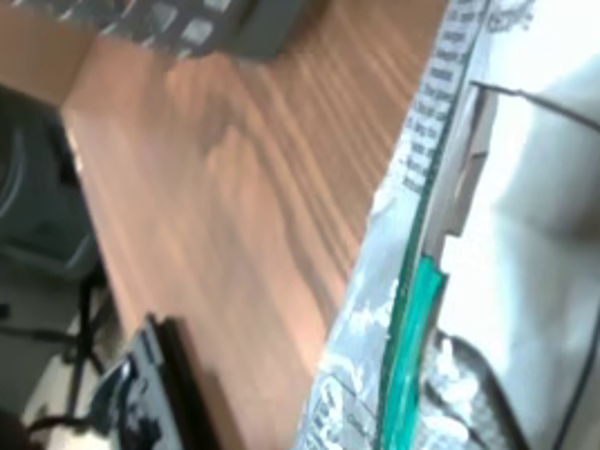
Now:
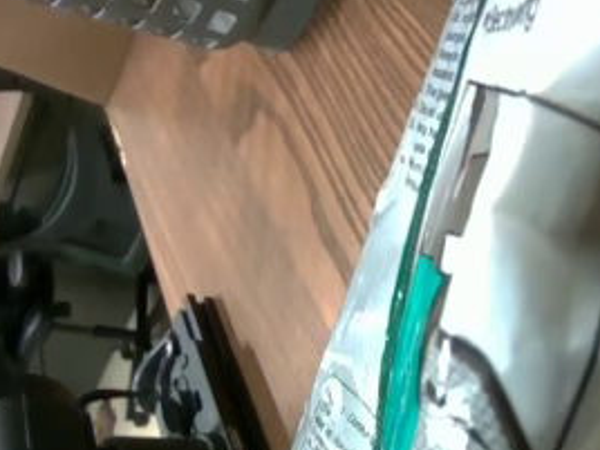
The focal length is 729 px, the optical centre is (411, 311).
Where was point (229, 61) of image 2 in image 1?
[200, 71]
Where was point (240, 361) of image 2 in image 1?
[203, 388]
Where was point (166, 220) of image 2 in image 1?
[124, 232]
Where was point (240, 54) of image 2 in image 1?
[213, 65]
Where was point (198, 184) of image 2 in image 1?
[160, 197]
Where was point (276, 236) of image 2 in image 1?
[246, 257]
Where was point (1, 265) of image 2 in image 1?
out of view
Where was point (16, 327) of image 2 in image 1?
out of view
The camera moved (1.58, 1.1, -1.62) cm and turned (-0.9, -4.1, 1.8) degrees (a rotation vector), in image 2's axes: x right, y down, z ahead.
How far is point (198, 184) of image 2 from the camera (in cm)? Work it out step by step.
In image 1: (160, 197)
Lens distortion: small
Without the rotation = (160, 197) rotated by (0.9, 4.1, -1.8) degrees = (213, 195)
Disparity in x = 213 - 198 = 15 px
Pixels from centre = 213 - 411 = -198 px
Depth = (focal length * move right - pixels from centre * move ahead) / disparity = (729 * 1.58 - (-198) * (-1.62)) / 15 = (1151.82 - 320.76) / 15 = 831.06 / 15 = 55.4 cm
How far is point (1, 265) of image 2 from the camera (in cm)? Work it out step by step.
In image 1: out of view, so can't triangulate
Depth: about 206.6 cm
